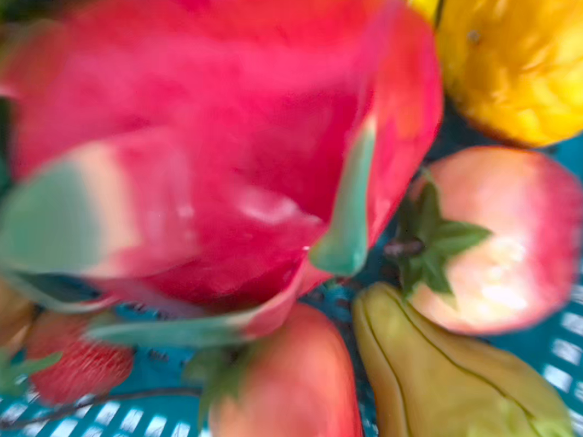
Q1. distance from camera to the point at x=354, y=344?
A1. 150 millimetres

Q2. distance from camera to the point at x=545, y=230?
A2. 112 millimetres

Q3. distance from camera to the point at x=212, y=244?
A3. 72 millimetres

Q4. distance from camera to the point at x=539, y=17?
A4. 101 millimetres

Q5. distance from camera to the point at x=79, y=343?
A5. 131 millimetres

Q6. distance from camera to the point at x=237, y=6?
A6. 70 millimetres

